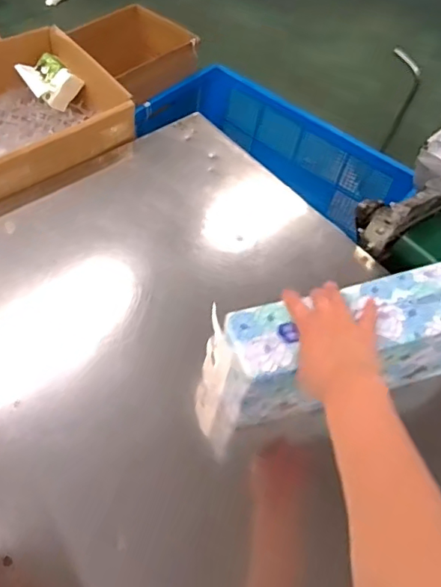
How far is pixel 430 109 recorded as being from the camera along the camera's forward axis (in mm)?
2359

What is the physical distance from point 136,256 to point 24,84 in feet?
1.824

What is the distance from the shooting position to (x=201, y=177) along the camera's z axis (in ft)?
3.297

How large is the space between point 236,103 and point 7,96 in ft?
3.120

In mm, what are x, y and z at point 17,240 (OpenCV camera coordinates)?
(-358, -93, 862)

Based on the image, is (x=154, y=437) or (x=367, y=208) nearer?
(x=154, y=437)

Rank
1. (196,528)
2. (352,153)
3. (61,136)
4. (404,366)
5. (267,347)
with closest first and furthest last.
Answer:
(267,347) → (404,366) → (196,528) → (61,136) → (352,153)

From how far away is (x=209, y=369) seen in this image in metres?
0.757

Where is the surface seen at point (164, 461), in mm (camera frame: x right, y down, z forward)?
(-88, 239, 808)

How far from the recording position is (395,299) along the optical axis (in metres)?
0.693

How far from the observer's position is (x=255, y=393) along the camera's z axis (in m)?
0.652

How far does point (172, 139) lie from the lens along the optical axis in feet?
3.394

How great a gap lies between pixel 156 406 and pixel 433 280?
0.415 m

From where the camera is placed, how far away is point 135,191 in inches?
37.82

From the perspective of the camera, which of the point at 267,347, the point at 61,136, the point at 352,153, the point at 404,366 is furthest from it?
the point at 352,153

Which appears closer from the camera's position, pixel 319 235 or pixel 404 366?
pixel 404 366

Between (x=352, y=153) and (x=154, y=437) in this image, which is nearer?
(x=154, y=437)

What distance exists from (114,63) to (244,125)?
529 mm

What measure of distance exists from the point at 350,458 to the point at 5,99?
40.98 inches

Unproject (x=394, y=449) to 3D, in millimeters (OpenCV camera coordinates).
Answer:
(132, 117, 467)

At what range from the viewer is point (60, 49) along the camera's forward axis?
44.24 inches

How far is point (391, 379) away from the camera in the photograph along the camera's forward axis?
0.759m

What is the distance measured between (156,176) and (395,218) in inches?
16.93
